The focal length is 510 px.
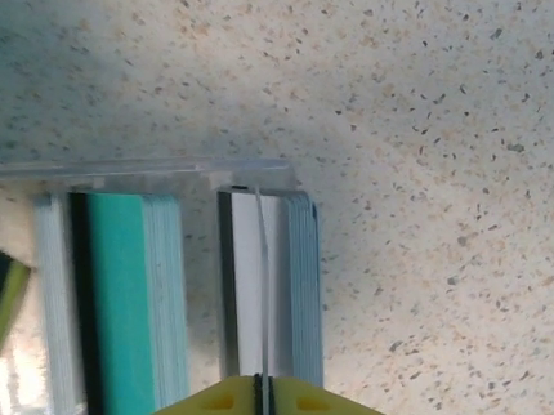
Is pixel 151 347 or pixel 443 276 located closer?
pixel 151 347

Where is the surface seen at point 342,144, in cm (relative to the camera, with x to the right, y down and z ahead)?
(2.6, -2.5, 20.4)

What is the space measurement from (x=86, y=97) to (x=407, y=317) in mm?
157

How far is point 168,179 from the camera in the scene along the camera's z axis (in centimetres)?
19.7

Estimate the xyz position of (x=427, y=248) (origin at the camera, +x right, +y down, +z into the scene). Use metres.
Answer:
(0.062, 0.017, 0.211)

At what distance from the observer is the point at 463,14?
0.671ft

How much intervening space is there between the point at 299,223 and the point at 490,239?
0.117 m

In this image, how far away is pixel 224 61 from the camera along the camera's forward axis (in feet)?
0.641

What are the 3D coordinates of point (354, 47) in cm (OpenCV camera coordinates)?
(3.1, -6.3, 20.1)

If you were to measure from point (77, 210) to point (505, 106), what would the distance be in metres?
0.172

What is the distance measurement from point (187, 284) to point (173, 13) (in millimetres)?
105

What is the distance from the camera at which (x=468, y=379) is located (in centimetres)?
21.9

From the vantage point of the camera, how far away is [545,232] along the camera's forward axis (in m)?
0.217

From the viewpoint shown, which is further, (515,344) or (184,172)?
(515,344)

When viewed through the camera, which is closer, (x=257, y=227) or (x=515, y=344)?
(x=257, y=227)

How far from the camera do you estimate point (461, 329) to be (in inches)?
8.52

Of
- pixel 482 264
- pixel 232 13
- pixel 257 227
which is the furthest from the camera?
pixel 482 264

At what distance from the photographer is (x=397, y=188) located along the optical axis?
0.682ft

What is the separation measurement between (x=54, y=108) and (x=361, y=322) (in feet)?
0.489

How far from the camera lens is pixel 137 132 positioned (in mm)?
194

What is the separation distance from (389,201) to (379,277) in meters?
0.032

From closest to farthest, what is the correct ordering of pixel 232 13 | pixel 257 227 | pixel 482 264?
1. pixel 257 227
2. pixel 232 13
3. pixel 482 264

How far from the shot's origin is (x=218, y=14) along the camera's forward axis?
19.4 centimetres
